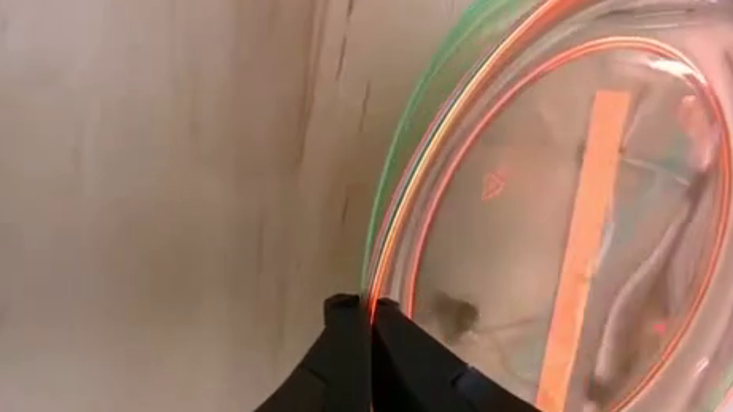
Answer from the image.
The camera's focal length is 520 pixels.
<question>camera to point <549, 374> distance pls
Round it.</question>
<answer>Approximately 15 centimetres.</answer>
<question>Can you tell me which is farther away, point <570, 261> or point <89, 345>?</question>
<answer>Probably point <570, 261>.</answer>
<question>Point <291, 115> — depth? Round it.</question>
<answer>Roughly 13 centimetres from the viewpoint.</answer>
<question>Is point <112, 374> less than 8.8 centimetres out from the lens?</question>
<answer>No.</answer>
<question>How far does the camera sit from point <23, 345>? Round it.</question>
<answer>About 10 centimetres.</answer>
